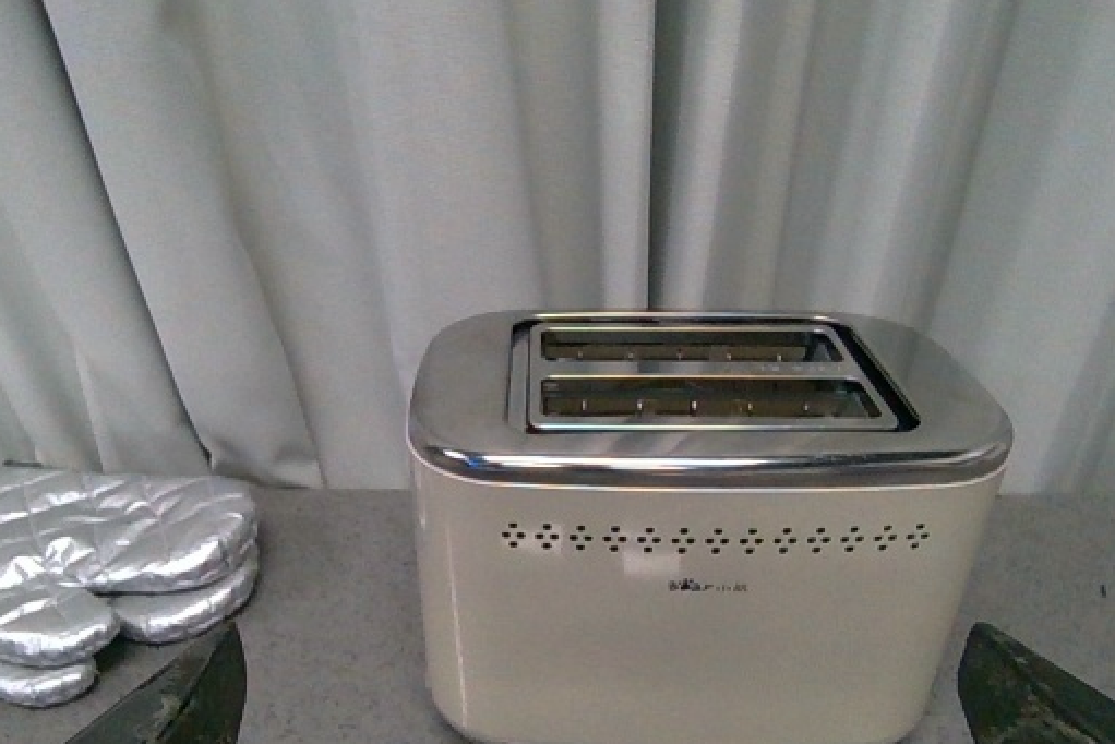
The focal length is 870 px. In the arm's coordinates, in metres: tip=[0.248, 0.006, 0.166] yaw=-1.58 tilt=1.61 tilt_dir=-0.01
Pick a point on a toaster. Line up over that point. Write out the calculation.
Toaster: at (710, 553)
Spot straight below the gripper: below the image
Error right in the image: about 0.065 m
Error up in the image: about 0.207 m
Image right, in the arm's axes = (cos(yaw), sin(yaw)) = (cos(-1.58), sin(-1.58)) = (-0.009, -1.000)
Image up, in the arm's axes = (-sin(yaw), cos(yaw)) = (1.000, -0.009)
Move = error right * image right + error up * image up = 0.065 * (-0.009, -1.000) + 0.207 * (1.000, -0.009) = (0.206, -0.067) m
Goal = tip + move = (0.248, 0.006) + (0.206, -0.067) = (0.454, -0.061) m
Distance to move = sqrt(0.206^2 + (-0.067)^2) = 0.217 m
Lined up before moving (within 0.02 m)? 0.217 >= 0.02, so no
